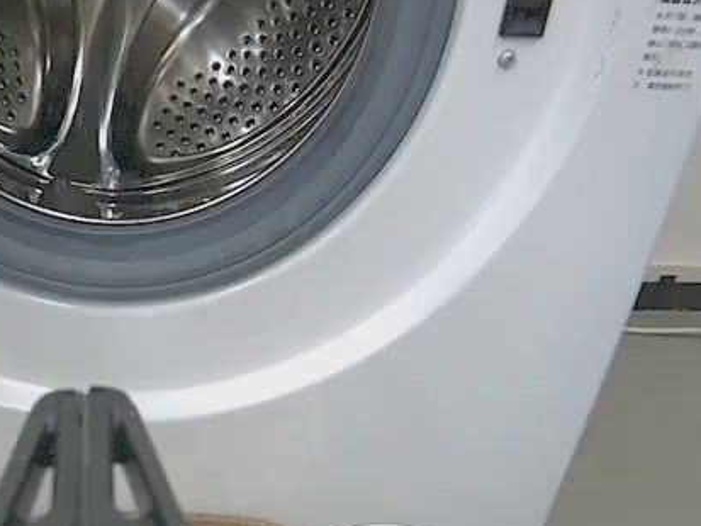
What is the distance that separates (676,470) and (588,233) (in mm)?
531

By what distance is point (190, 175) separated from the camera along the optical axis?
1.691 feet

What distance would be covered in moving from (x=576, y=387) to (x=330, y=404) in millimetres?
150

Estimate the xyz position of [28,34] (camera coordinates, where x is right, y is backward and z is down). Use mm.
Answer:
(-199, -507, -146)

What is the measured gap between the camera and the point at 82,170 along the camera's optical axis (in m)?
0.514

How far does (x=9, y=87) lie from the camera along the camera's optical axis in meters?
0.504

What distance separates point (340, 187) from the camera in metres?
0.488

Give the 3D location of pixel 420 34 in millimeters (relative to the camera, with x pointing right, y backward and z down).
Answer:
(31, -459, -114)

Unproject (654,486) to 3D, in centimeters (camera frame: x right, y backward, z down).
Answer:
(29.5, -91.4, 22.6)

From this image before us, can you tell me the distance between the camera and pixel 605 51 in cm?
46.6

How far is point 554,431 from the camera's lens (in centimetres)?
57.7

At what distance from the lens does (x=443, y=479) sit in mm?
583

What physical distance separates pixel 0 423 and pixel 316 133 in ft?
0.871

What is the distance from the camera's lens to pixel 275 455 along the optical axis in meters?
0.547

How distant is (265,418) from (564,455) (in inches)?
7.84

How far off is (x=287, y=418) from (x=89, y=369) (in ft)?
0.430

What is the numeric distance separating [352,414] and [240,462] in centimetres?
8.0

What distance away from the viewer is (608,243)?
515 millimetres
